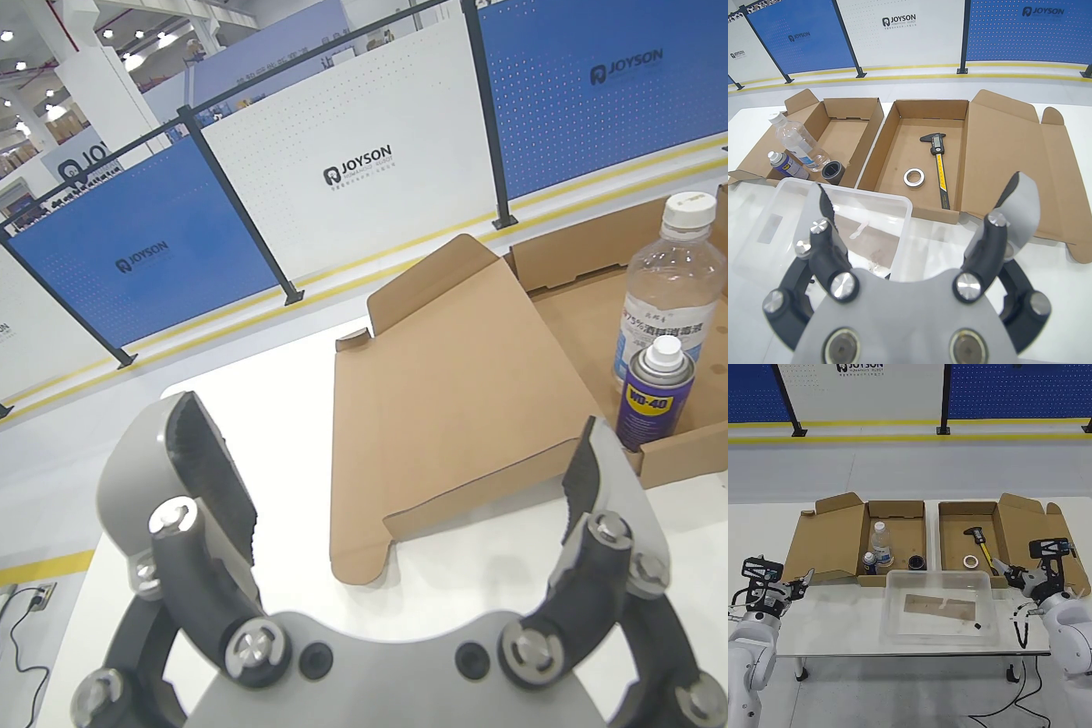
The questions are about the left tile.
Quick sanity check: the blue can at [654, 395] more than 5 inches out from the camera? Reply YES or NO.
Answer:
YES.
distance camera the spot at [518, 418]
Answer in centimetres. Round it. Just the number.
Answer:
32
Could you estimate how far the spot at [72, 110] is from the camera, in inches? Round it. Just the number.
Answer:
114
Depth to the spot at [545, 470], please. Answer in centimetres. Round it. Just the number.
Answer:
25
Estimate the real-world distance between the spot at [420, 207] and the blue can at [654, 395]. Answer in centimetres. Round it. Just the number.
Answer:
233
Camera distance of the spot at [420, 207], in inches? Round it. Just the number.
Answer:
93
